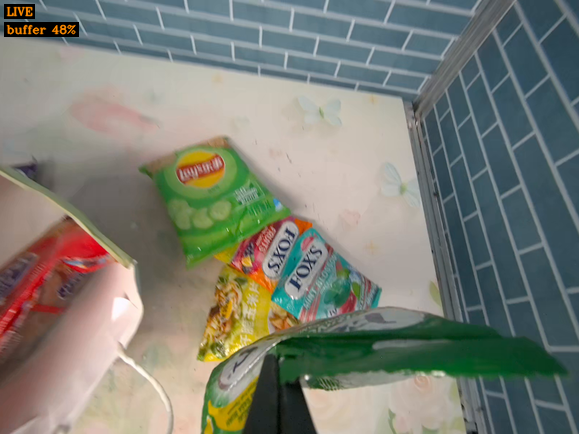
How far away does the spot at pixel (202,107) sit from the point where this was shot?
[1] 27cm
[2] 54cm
2
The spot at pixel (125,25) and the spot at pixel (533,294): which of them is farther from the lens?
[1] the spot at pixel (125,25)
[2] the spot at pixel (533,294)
1
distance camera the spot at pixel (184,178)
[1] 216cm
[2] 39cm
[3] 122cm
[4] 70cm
2
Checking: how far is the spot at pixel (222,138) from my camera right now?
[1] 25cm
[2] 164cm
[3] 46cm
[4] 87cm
3
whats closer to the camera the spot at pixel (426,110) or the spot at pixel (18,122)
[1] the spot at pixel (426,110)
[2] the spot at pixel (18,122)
2
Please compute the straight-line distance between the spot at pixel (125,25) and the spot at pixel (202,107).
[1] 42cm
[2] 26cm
2
